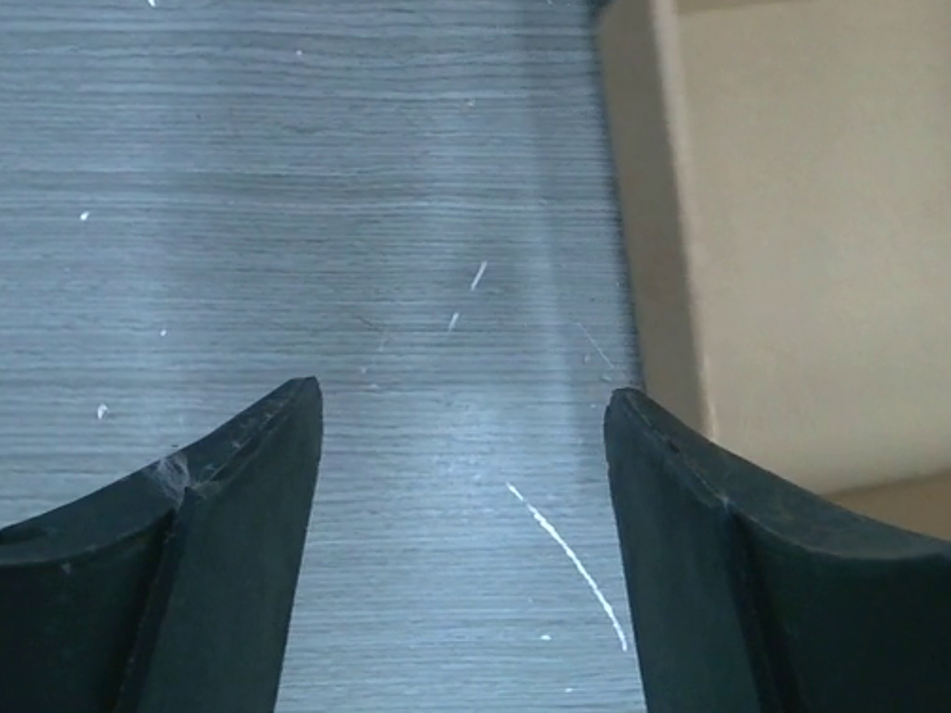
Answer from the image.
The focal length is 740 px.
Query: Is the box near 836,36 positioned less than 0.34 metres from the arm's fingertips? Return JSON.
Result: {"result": true}
